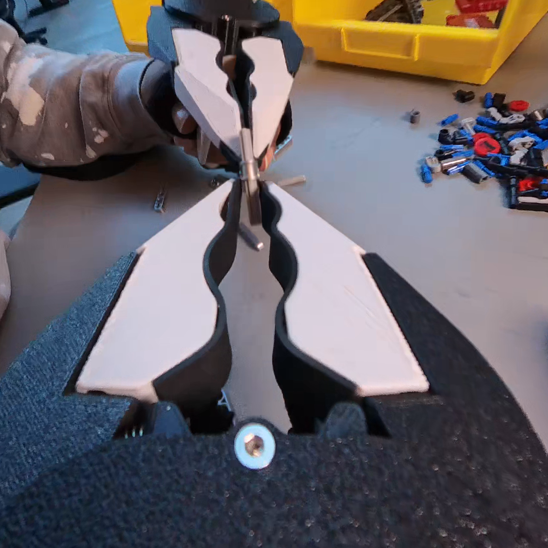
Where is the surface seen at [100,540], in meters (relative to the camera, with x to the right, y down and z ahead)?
(-0.022, 0.032, 0.047)

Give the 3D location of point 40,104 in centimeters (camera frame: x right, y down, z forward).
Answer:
(-22.4, -16.3, 30.0)

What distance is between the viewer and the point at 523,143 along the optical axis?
25.1 centimetres

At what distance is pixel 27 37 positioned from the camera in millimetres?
2906

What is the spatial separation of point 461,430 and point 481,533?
16 mm

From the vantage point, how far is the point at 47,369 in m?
0.068

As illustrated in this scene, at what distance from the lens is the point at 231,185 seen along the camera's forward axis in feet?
0.407

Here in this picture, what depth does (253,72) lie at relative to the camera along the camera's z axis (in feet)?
0.550

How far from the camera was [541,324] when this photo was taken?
19.3 cm

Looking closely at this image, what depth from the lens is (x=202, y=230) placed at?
10.3 centimetres

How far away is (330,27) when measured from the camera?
1.065 ft

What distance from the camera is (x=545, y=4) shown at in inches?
12.38

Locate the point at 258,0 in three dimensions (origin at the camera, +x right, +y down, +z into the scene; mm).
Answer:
(-11, -185, 209)
